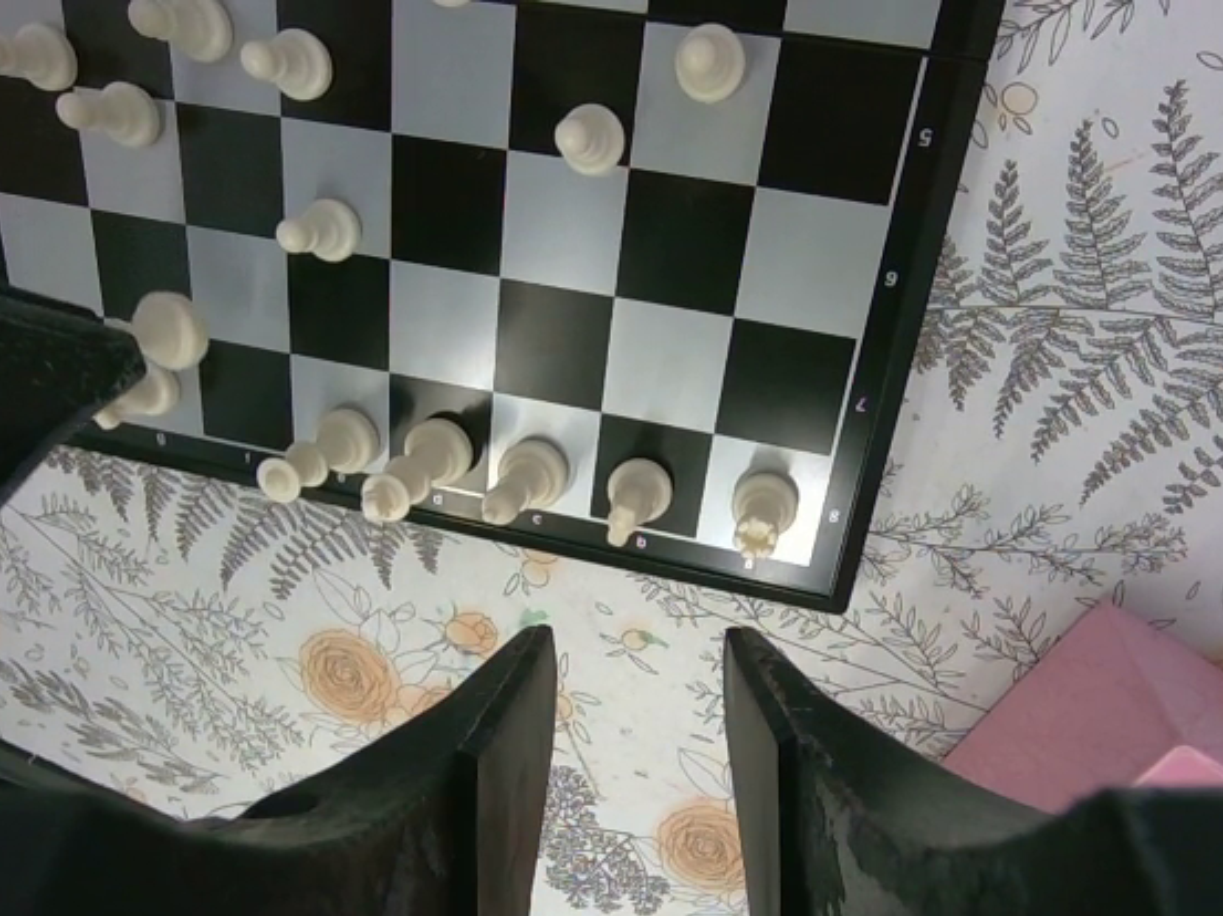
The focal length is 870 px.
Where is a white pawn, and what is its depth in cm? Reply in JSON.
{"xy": [293, 60], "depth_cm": 21.0}
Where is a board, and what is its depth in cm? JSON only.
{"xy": [706, 308], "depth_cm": 22.3}
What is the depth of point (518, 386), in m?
0.242
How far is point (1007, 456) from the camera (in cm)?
23.7
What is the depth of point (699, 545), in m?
0.250
